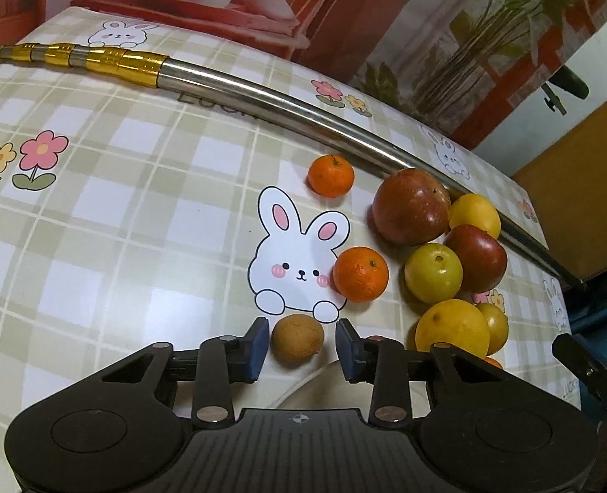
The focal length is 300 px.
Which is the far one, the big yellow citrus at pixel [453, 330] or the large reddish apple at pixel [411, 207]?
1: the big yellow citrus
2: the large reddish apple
2
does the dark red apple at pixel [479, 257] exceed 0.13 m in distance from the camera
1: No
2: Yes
2
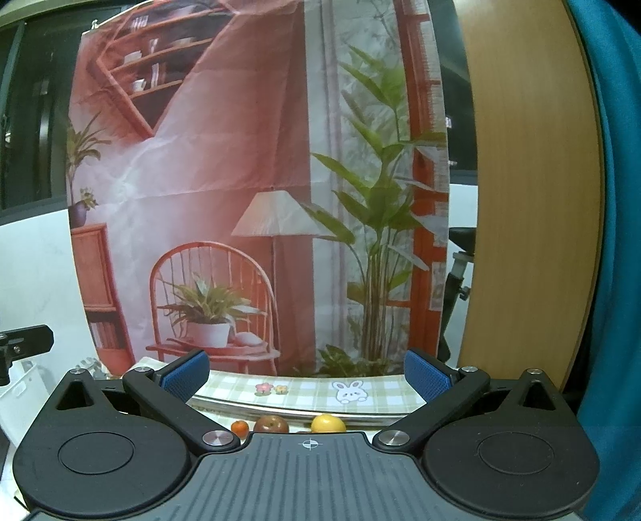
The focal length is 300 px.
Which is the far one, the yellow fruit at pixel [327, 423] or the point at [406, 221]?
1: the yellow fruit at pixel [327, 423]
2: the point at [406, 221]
2
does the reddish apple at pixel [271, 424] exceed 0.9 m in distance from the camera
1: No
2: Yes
1
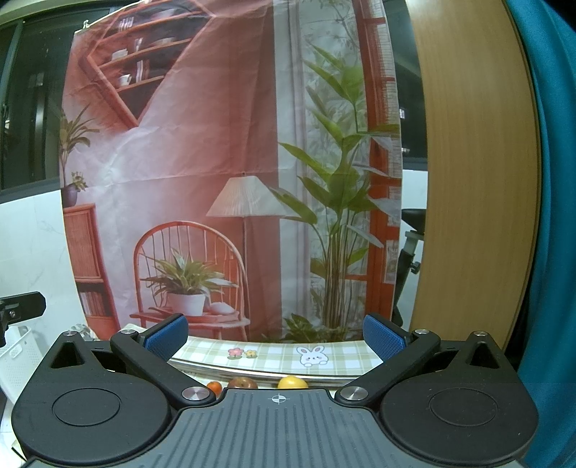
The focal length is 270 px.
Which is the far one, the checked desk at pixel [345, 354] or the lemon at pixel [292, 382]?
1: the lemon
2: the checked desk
2
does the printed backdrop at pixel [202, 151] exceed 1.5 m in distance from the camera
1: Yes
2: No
2
